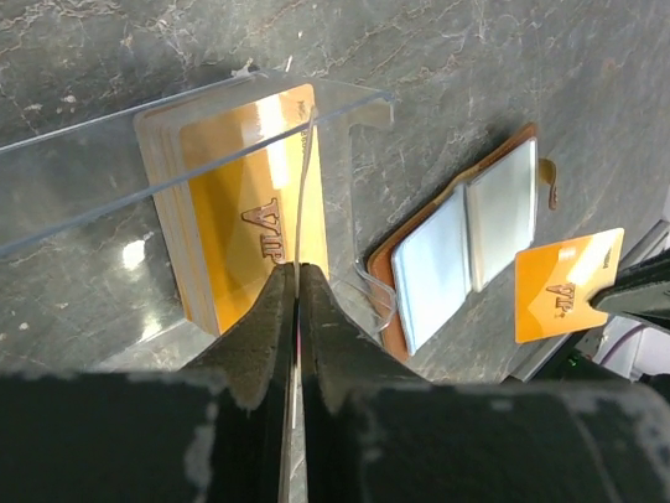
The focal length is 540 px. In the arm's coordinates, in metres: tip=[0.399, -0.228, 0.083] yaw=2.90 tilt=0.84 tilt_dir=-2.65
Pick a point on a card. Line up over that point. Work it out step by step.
Card: at (564, 270)
Spot straight below the gripper: (219, 229)
Gap right in the picture ≈ 0.178 m
Gap up in the picture ≈ -0.059 m
Picture right, in the arm's axes = (cos(yaw), sin(yaw)) = (cos(2.90), sin(2.90)) = (-0.971, 0.239)
Picture up, in the arm's axes = (-sin(yaw), cos(yaw)) = (-0.239, -0.971)
Move = gap right × picture right + gap up × picture up = 0.178 × (-0.971, 0.239) + (-0.059) × (-0.239, -0.971) = (-0.159, 0.100) m
Goal = tip + move = (0.399, -0.228) + (-0.159, 0.100) = (0.240, -0.128) m
Length of the move = √((-0.159)² + 0.100²) = 0.188 m
Lined up already (within 0.02 m)? 0.188 ≥ 0.02, so no
